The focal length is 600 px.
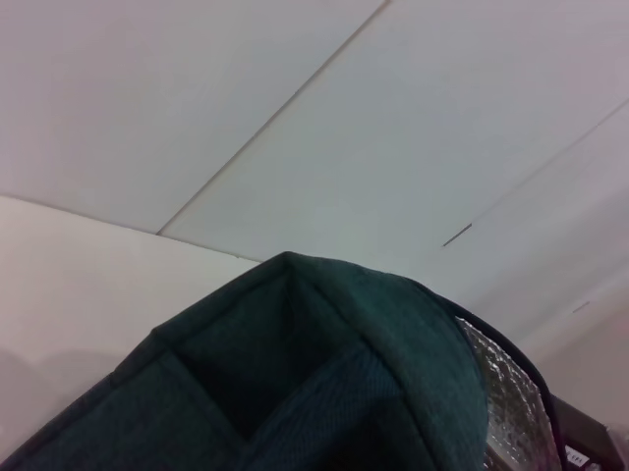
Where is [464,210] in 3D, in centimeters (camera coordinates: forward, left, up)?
(68.2, -17.7, 3.1)

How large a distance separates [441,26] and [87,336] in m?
0.311

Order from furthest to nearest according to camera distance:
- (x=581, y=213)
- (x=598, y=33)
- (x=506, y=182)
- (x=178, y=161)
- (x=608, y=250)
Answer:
1. (x=608, y=250)
2. (x=581, y=213)
3. (x=506, y=182)
4. (x=598, y=33)
5. (x=178, y=161)

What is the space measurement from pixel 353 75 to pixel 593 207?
565 mm

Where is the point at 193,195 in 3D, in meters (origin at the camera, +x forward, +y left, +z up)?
(0.458, 0.088, 0.032)

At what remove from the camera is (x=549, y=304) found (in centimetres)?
118.7

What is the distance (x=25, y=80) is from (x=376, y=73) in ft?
0.759

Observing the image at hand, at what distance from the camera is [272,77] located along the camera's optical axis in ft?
1.291

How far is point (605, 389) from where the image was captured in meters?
1.505

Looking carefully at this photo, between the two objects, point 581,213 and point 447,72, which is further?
point 581,213

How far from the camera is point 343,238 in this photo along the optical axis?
617 millimetres

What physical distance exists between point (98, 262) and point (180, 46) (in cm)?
15.6

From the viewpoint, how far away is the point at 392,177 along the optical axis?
55.9 cm

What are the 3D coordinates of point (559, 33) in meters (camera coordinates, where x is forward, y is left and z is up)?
(0.487, -0.202, 0.165)

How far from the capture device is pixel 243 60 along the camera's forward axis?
0.373m

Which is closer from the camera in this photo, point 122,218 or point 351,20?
point 351,20

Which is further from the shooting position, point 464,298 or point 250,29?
point 464,298

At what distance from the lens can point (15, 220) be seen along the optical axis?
372 millimetres

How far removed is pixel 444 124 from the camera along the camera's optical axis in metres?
0.522

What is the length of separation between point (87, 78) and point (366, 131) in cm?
22.4

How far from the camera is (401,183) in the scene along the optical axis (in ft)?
1.883

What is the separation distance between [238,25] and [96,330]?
200mm

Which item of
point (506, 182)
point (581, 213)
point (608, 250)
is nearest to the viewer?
point (506, 182)
